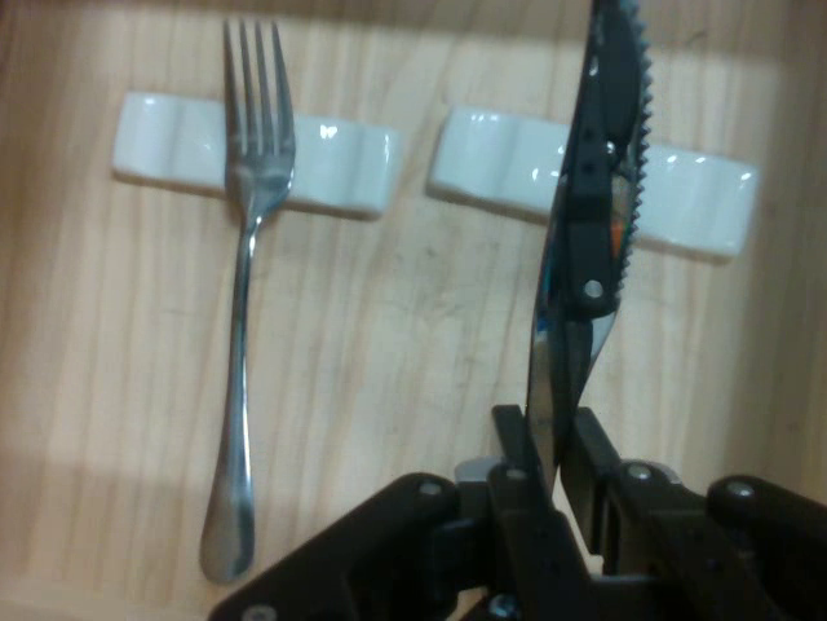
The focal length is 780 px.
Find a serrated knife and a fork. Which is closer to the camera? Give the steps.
Serrated knife: at (597, 220), depth ~ 14.7 cm
Fork: at (239, 326), depth ~ 30.6 cm
Compare the depths: 14.7 < 30.6
Closer: serrated knife
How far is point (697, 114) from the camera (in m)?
0.29
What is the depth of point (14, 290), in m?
0.32
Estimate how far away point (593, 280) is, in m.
0.15
